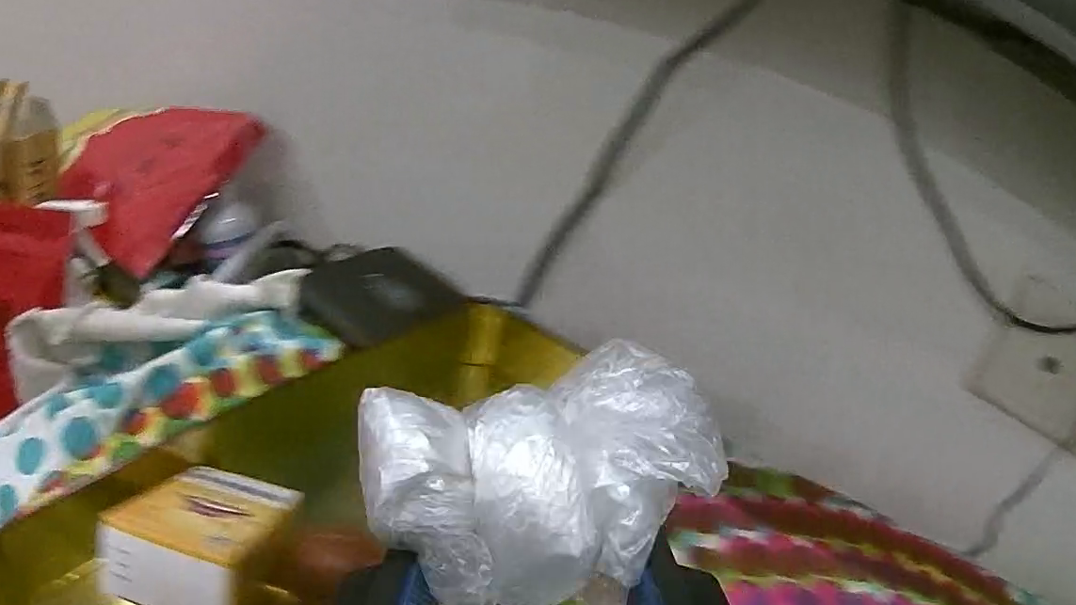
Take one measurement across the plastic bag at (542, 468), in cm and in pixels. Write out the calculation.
Physical size ≈ 4.1 cm
Edges: (526, 386), (569, 596)
Apparent size = √((569 - 526)² + (596 - 386)²) = 214 px
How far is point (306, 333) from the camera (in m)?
0.365
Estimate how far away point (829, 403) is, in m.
0.351
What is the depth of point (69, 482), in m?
0.228
